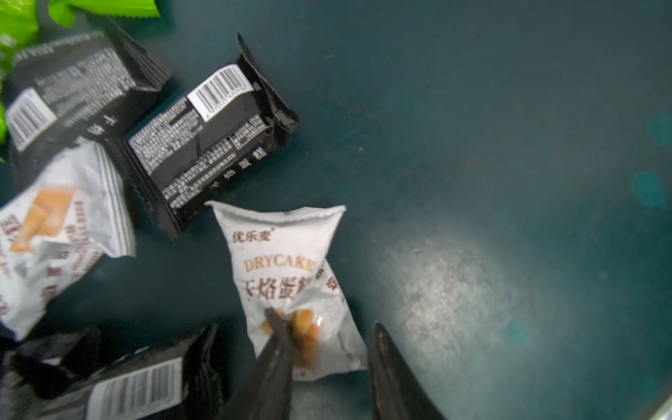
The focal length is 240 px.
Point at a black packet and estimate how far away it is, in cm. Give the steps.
Pixel: (220, 128)
Edges: (137, 191), (269, 85)
Apparent span = √((269 - 137)² + (191 - 85)²) = 169 px
Actual span ≈ 7.6 cm
Depth = focal length × actual span / apparent span = 240 × 7.6 / 169 = 10.8 cm
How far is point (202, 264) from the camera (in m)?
0.117
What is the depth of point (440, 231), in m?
0.113
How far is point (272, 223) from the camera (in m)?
0.092
